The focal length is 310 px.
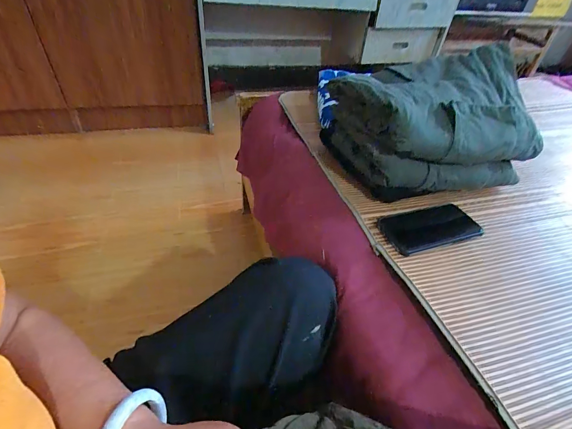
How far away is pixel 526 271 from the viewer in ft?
1.502

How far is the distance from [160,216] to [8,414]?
3.287 feet

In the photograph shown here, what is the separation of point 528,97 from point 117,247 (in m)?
1.315

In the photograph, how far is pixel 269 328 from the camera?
0.355m

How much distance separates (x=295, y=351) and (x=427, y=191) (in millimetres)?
349

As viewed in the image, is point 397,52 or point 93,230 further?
point 397,52

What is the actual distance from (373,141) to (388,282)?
0.767 feet

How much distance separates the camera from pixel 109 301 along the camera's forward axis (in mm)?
864

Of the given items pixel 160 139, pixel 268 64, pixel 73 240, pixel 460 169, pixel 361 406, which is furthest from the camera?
pixel 268 64

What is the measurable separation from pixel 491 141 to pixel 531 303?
236 millimetres

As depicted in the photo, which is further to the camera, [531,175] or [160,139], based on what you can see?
[160,139]

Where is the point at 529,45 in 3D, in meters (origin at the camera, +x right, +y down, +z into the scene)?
(1.286, -0.894, 1.633)

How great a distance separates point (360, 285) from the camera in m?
0.422

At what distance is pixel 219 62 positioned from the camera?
194.7 centimetres

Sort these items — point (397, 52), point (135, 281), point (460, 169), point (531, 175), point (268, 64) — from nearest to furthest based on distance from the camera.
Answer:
point (460, 169), point (531, 175), point (135, 281), point (397, 52), point (268, 64)

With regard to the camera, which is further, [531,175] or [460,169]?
[531,175]

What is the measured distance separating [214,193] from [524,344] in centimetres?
105.4

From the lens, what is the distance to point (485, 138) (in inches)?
18.10

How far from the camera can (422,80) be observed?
525 mm

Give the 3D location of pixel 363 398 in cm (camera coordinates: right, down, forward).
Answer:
(8.5, 20.0, 33.6)

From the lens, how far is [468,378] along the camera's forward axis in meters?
0.333

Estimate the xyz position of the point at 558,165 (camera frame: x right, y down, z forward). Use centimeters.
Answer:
(60.4, -10.8, 68.4)

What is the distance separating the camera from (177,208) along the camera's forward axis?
45.36 inches
